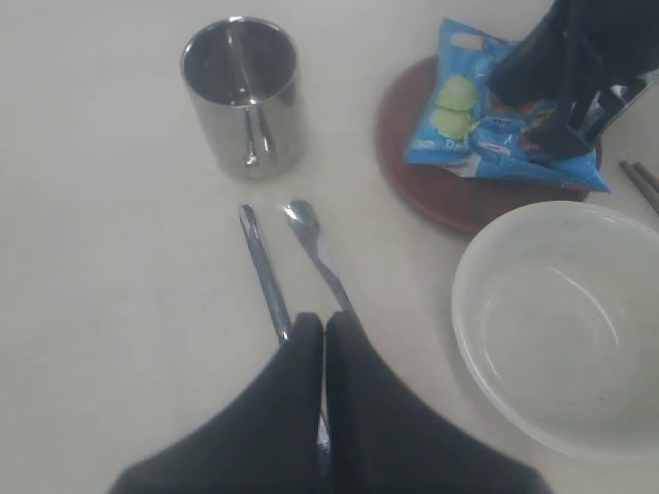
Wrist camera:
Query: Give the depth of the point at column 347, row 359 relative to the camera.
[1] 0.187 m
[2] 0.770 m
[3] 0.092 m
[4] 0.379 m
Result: 3
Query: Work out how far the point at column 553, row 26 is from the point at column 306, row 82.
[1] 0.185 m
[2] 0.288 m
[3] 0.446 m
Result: 1
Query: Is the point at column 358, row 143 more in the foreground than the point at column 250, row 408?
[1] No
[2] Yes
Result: 1
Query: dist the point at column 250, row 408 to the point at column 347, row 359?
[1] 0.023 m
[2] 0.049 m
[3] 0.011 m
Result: 1
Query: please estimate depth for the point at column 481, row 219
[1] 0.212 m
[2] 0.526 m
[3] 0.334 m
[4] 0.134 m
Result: 3
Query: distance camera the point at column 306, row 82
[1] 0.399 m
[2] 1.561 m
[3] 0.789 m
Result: 1
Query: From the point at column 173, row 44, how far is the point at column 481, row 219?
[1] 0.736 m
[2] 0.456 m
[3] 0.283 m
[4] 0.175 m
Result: 3
